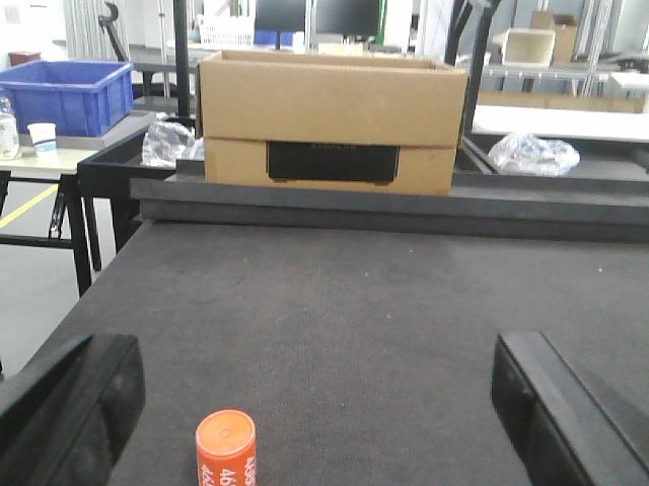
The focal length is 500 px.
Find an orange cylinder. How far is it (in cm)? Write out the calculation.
Location: (225, 453)
Endpoints: (196, 447), (256, 447)
Span in the image = 256 − 196 = 60 px
True span ≈ 4.6 cm
Distance from the camera = focal length × true span / span in the image = 500 × 4.6 / 60 = 38.3 cm
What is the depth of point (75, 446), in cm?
7.8
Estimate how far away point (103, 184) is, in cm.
142.0
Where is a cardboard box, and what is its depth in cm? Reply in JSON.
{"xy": [331, 120], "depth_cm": 92.7}
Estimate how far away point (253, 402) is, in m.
0.515
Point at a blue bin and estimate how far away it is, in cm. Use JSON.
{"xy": [67, 92], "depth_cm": 153.2}
